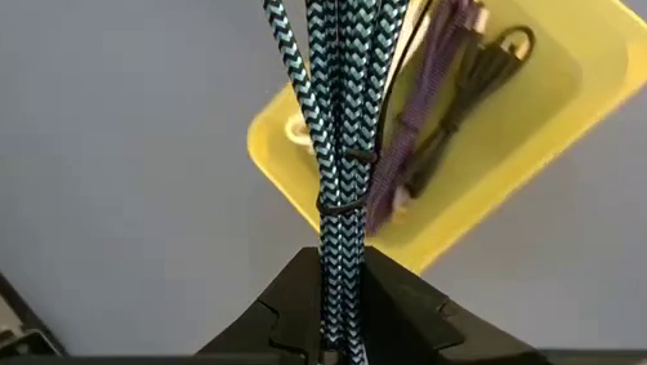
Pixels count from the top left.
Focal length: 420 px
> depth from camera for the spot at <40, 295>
37.6 cm
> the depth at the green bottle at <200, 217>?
green bottle not found
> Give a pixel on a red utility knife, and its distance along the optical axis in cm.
no red utility knife in this image
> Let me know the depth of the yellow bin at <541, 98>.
26.8 cm
